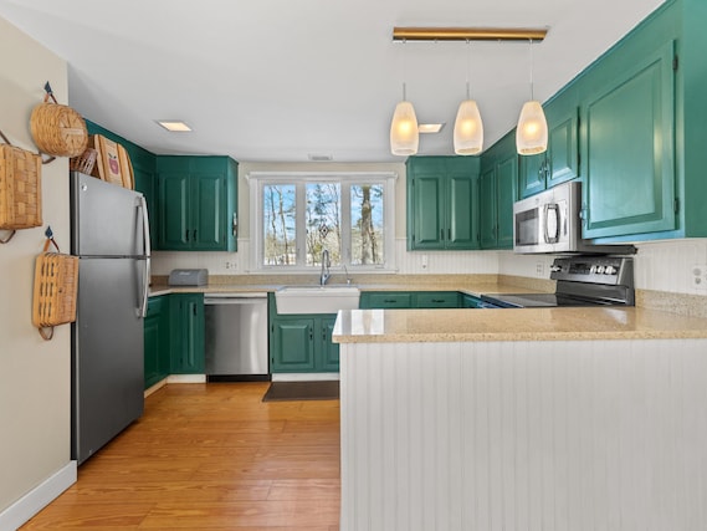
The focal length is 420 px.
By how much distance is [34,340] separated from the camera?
6.53 ft

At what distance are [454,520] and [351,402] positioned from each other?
55cm

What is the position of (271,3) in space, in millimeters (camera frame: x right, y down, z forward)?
(-329, -1051, 1701)

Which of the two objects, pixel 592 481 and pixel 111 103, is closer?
pixel 592 481

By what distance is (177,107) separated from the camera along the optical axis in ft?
9.36

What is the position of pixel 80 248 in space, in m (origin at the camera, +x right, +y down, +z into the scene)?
(-1.46, -0.09, 2.27)

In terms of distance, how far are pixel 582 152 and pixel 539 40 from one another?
0.65 metres

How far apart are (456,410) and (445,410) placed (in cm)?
4

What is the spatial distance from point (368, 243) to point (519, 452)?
126 inches

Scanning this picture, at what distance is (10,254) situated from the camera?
184cm

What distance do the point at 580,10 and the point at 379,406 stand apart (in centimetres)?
178

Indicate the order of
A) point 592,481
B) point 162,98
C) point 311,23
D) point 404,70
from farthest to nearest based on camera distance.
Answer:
point 162,98
point 404,70
point 311,23
point 592,481

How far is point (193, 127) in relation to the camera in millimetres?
3253

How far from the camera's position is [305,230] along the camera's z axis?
4531 mm

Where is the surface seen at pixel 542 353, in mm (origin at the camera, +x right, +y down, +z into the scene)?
(670, 313, 1496)

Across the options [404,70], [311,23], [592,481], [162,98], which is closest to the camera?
[592,481]

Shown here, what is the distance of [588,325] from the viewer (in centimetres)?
161

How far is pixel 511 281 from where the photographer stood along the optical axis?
4071mm

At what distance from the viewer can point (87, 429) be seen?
2.35m

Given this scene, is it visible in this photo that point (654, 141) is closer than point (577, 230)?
Yes

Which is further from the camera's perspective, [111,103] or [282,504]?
[111,103]

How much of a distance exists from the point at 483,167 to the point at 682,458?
9.76ft

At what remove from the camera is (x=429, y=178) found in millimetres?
4147
